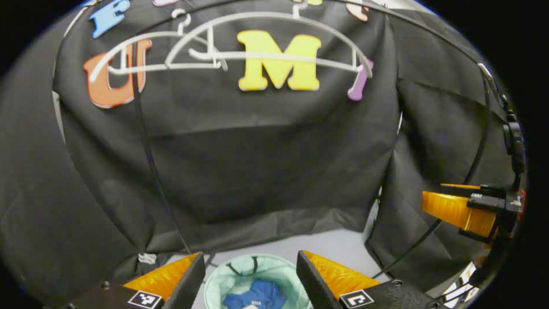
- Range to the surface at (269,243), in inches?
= 42.4
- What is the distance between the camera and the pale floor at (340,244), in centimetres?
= 107.5
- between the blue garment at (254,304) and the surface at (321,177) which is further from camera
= surface at (321,177)
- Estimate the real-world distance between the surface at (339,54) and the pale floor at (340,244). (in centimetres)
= 128.3
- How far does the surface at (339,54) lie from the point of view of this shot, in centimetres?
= 67.4
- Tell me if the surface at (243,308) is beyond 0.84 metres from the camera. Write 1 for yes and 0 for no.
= 0
